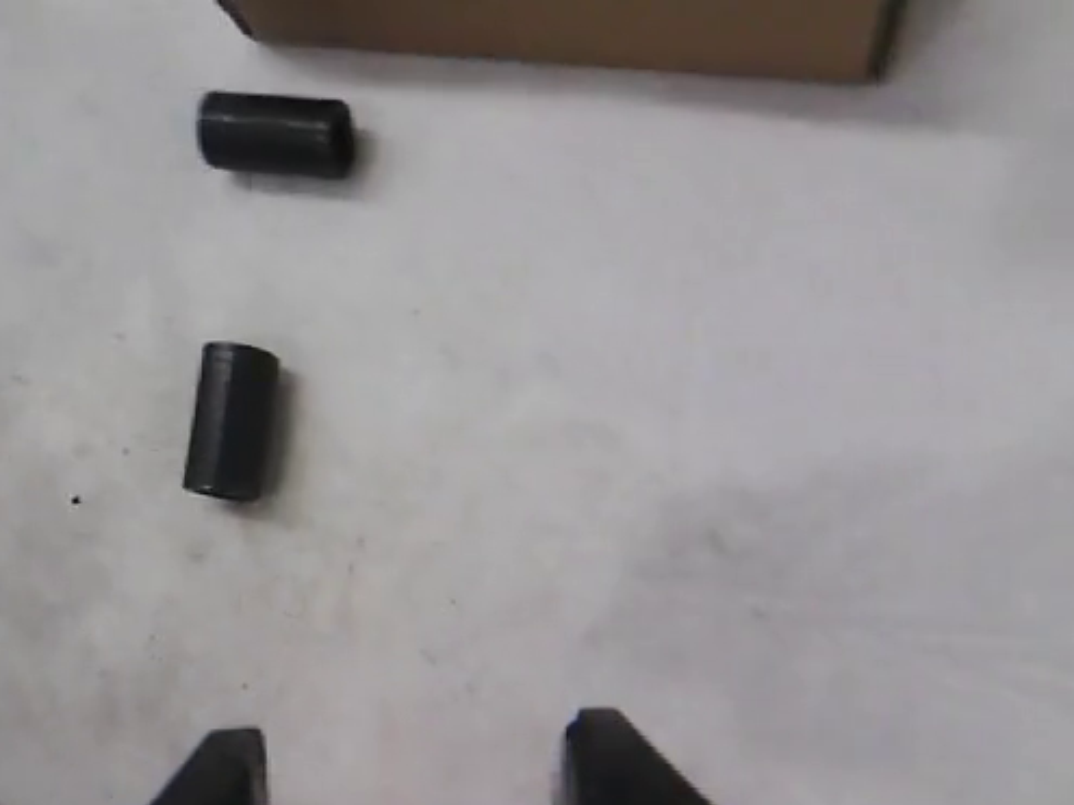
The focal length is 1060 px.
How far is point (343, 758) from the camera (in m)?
0.212
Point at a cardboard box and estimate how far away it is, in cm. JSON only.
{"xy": [745, 37], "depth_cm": 20.1}
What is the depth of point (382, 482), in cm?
21.7
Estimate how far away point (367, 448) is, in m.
0.219
